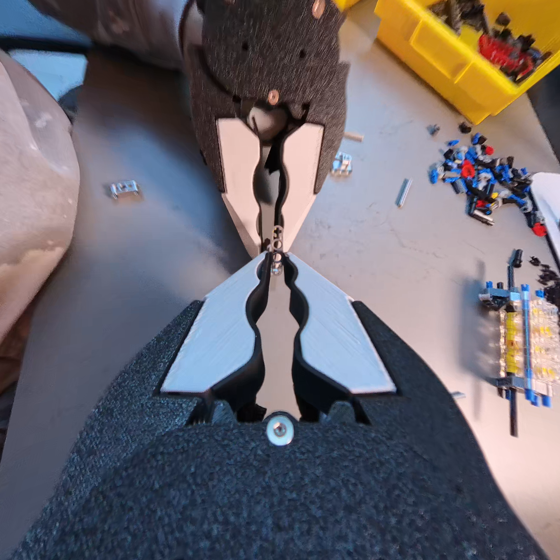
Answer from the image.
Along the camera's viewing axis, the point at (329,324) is 0.085 metres out.
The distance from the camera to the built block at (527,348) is 0.188 metres.
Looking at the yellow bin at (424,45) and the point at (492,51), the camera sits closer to the yellow bin at (424,45).
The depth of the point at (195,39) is 0.150 metres.
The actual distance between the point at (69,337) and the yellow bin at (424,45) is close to 0.474 metres.
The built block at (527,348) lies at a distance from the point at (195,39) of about 0.330 metres.
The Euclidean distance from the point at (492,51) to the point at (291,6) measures 0.448 metres.
